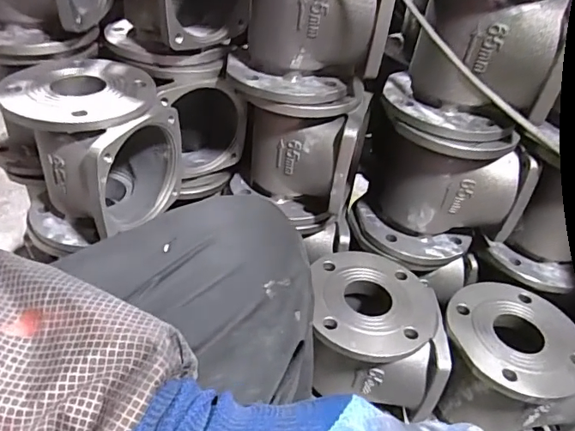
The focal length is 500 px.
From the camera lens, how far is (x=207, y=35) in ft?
2.269

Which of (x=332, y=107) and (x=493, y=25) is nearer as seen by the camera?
(x=493, y=25)

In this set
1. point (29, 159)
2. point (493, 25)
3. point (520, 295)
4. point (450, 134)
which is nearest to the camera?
point (493, 25)

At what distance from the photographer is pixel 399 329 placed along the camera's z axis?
0.630 meters

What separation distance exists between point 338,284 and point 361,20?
0.339 m

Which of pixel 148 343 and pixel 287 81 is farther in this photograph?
pixel 287 81

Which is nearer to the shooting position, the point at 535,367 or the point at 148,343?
the point at 148,343

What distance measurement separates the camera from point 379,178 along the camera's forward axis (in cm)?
80.6

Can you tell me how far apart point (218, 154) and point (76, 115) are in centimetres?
27.3

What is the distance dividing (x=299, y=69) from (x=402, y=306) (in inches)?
13.08

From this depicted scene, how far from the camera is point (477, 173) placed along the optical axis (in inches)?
25.71

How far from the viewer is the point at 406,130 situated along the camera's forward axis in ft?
2.044

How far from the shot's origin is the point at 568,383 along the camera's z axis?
1.925ft

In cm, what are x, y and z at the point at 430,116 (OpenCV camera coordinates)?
(17.6, -12.2, 62.0)

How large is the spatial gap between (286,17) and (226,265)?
1.335ft

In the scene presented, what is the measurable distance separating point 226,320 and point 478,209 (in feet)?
1.621

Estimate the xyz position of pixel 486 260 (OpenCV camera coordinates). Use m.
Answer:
(0.302, 0.069, 0.767)

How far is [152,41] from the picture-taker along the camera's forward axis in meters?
0.712

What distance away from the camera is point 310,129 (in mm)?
681

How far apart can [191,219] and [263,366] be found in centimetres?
10.3

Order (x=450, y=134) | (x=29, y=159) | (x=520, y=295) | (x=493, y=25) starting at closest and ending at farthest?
(x=493, y=25), (x=450, y=134), (x=520, y=295), (x=29, y=159)

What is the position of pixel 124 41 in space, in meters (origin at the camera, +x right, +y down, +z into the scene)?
(-0.230, -0.245, 0.710)

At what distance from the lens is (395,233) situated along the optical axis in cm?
74.8
